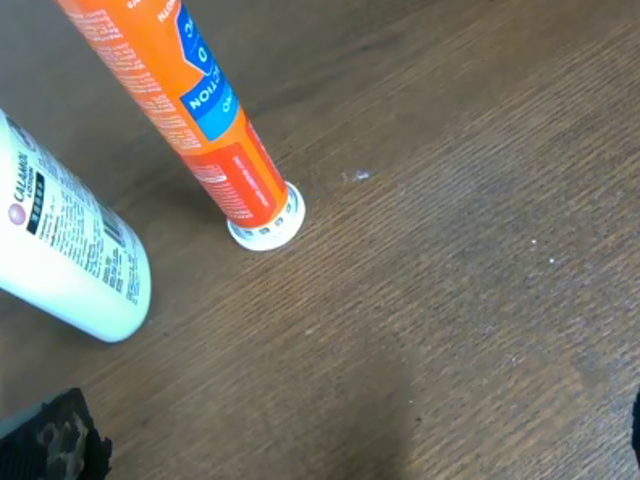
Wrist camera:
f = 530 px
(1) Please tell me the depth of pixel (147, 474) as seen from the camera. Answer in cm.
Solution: Roughly 19.5cm.
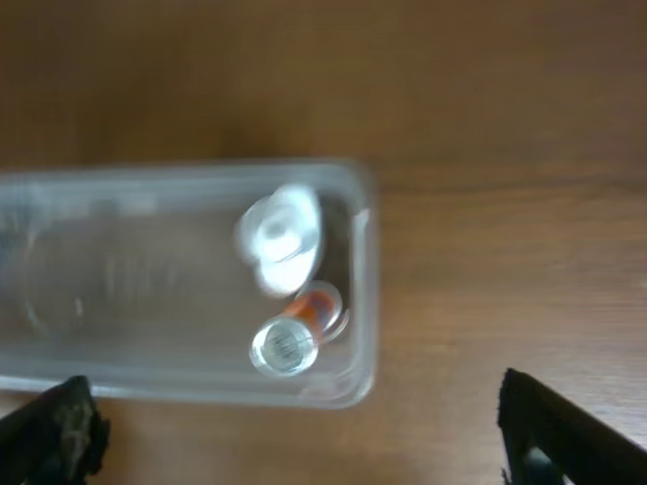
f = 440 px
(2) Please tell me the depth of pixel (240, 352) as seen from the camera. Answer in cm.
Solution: Roughly 34.3cm.
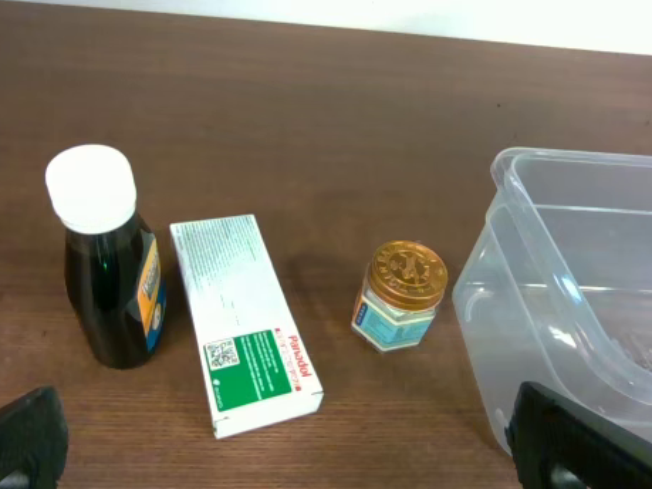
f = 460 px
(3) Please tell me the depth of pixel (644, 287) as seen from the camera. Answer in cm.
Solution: Roughly 31.8cm.
